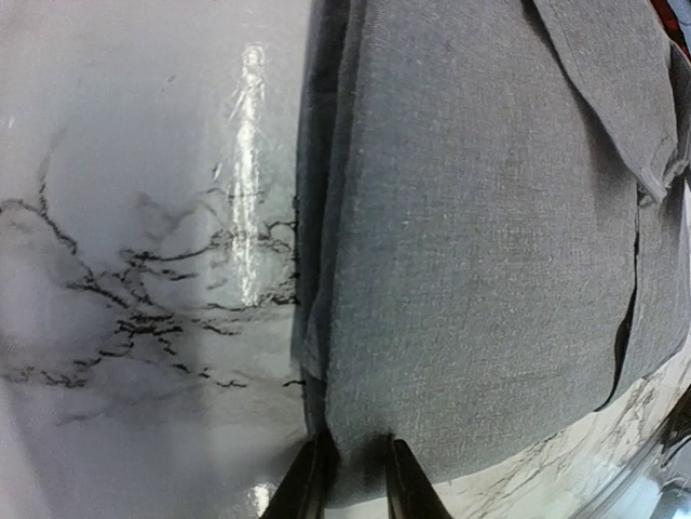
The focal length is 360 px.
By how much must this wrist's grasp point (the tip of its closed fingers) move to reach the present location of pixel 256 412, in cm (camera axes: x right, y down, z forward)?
(-2.6, -1.6, -0.7)

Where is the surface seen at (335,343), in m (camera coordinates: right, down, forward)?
(-0.004, 0.017, 0.079)

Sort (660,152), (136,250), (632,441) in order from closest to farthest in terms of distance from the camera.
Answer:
(136,250) → (660,152) → (632,441)

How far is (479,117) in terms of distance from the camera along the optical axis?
0.267 feet

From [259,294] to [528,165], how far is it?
7.8 cm

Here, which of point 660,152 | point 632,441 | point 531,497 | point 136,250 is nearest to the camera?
point 136,250

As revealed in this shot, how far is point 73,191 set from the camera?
0.204ft

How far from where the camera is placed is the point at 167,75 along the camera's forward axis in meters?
0.068

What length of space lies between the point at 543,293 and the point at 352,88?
3.08 inches

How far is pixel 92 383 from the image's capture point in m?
0.067

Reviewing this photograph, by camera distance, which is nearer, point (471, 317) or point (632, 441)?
point (471, 317)

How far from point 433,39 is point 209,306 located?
81 millimetres

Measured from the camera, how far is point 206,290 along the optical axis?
0.256 ft

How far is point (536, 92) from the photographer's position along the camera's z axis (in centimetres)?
8.6

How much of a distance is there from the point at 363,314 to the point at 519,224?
0.162 ft

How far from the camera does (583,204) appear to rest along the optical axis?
9.8 centimetres

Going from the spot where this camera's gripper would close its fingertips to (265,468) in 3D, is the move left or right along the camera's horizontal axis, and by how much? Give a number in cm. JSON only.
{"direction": "left", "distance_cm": 2.5}

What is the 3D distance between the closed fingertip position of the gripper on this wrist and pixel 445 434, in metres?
0.027

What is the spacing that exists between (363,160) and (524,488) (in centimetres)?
17.8

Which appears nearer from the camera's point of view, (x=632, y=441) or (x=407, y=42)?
(x=407, y=42)

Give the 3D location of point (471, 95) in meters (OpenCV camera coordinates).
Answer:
(0.029, -0.042, 0.080)

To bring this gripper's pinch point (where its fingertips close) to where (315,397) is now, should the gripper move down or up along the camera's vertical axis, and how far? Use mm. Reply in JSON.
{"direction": "up", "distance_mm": 19}

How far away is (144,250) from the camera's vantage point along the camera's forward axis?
0.071 meters

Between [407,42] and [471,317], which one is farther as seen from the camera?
[471,317]

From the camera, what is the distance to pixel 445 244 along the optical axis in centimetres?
8.5

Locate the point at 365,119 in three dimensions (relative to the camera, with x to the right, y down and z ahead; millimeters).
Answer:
(3, -31, 72)

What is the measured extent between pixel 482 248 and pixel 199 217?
0.068 meters
